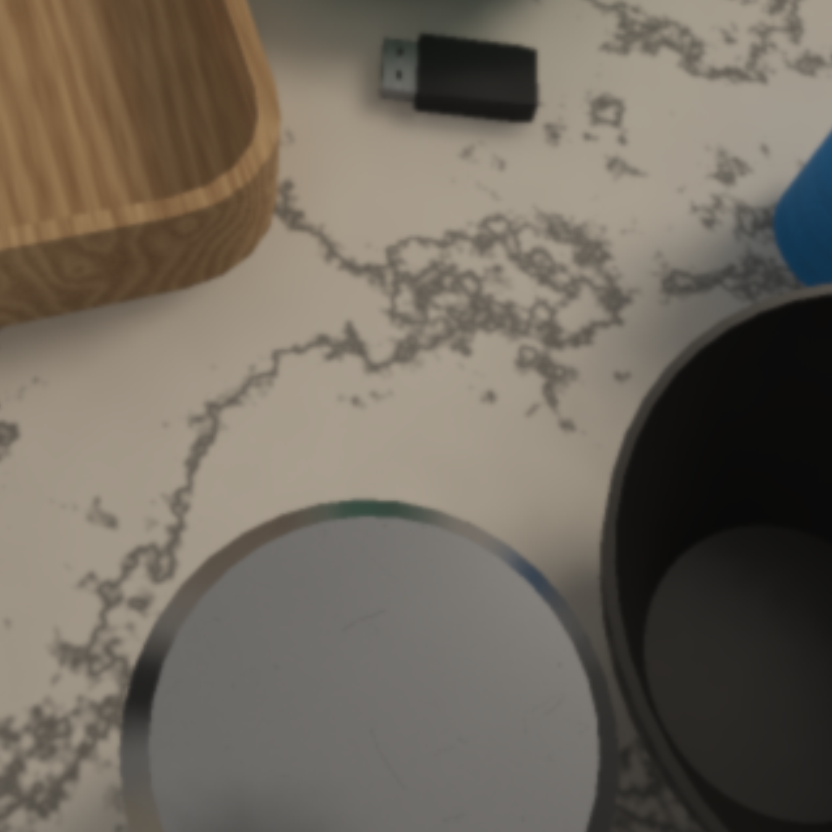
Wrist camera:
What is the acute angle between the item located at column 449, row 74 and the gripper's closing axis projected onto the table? 2 degrees.
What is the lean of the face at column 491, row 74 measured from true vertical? 90 degrees.
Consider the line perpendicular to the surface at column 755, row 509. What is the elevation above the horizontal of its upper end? 29 degrees.
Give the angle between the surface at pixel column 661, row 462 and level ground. 67 degrees.
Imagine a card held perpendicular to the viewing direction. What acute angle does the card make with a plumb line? 64 degrees.
